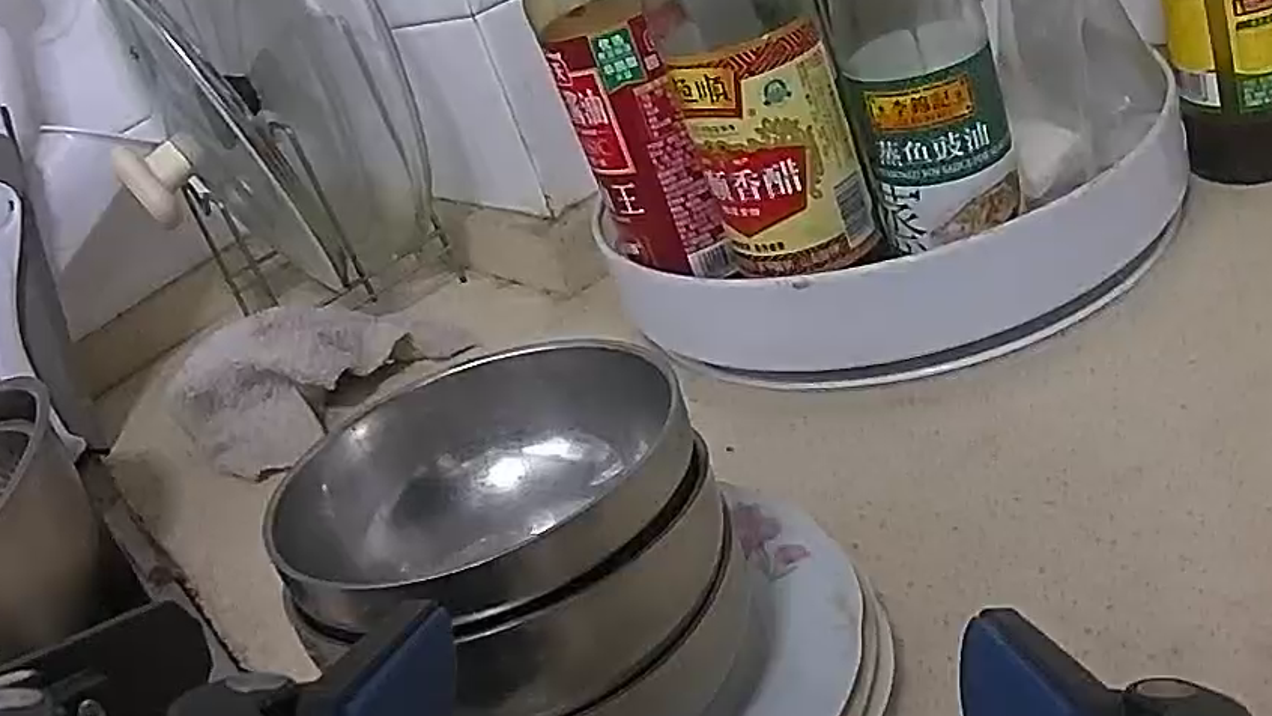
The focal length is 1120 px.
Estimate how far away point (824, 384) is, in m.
0.466
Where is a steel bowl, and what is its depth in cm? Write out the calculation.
Location: (513, 473)
Opposite edges: (279, 574), (684, 405)
Size in the image = √((684 - 279)² + (574 - 405)²) = 439 px
Actual size ≈ 11.0 cm
Depth = focal length × actual size / size in the image = 1120 × 11.0 / 439 = 28.1 cm
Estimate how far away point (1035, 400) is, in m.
0.415
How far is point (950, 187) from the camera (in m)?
0.430
